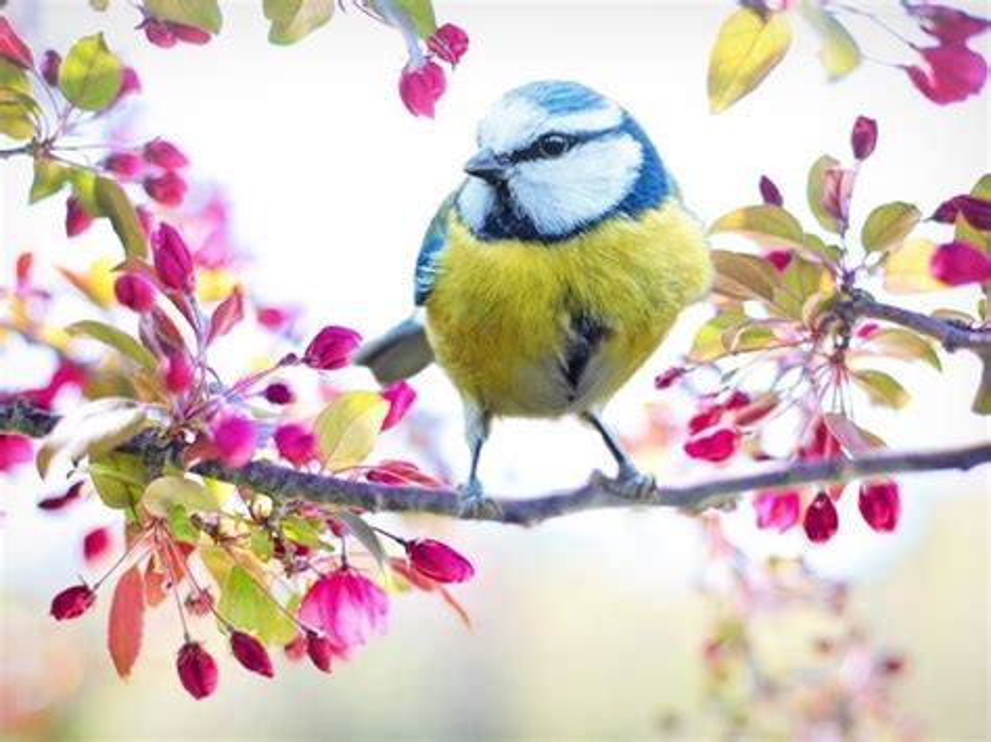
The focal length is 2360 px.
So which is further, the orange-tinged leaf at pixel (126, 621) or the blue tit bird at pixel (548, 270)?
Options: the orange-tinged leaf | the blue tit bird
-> the blue tit bird
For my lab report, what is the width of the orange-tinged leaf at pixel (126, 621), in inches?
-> 0.2 in
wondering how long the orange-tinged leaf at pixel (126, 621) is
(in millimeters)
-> 16 mm
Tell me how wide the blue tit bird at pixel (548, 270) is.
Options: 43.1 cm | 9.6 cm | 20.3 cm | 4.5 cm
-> 4.5 cm
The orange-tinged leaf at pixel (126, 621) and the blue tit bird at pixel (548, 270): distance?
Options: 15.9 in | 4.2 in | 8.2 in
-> 4.2 in
